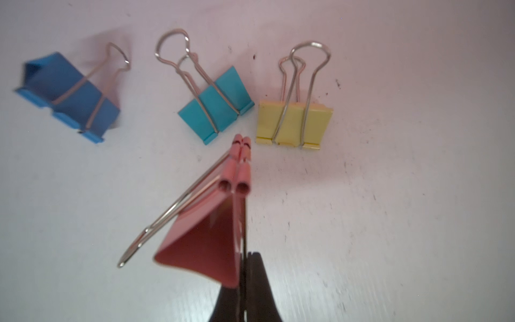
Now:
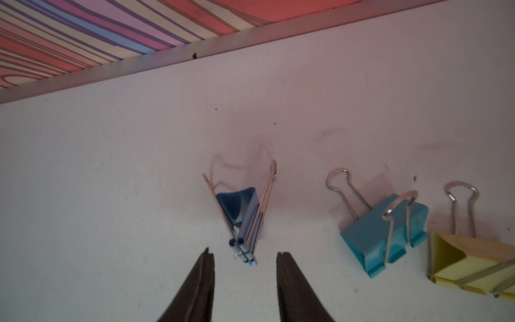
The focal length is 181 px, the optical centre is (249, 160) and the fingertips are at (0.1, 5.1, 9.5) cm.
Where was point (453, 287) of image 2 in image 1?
[269, 144]
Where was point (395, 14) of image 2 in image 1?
out of view
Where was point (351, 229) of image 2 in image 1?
[188, 106]
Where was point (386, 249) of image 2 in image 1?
[214, 117]
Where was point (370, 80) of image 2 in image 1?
out of view
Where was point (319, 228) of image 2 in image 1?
[169, 113]
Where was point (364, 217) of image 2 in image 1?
[203, 94]
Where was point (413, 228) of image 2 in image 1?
[240, 97]
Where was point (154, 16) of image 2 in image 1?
out of view
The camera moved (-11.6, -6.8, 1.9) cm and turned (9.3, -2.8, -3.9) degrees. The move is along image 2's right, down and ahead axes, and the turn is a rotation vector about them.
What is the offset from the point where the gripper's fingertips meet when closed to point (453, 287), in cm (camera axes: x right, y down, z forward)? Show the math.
Same point in image 1: (269, 144)
Lens distortion: small
Without the rotation = (269, 144) rotated by (-9.3, 2.8, 3.9) degrees = (278, 175)
Parallax in x = 278 - 453 = -175 px
Pixels from centre = 278 - 249 = 29 px
Depth = (focal length * move right - pixels from centre * move ahead) / parallax = (181 * (-11.6) - 29 * 1.9) / (-175) = (-2099.6 - 55.1) / (-175) = -2154.7 / (-175) = 12.3 cm
Right of the camera: about 14.0 cm
Down from the camera: about 8.1 cm
From the fingertips = (right, down, depth) - fingertips = (14.0, 8.1, 12.3) - (0.1, 5.1, 9.5) = (13.9, 3.0, 2.8) cm
Between the fingers? no
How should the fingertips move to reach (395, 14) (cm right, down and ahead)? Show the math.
Same point in image 1: out of view, so can't triangulate
Depth by eye: about 17.5 cm
Right of the camera: about 14.2 cm
Down from the camera: about -13.2 cm
From the fingertips = (right, down, depth) - fingertips = (14.2, -13.2, 17.5) - (0.1, 5.1, 9.5) = (14.1, -18.3, 8.0) cm
Between the fingers? no
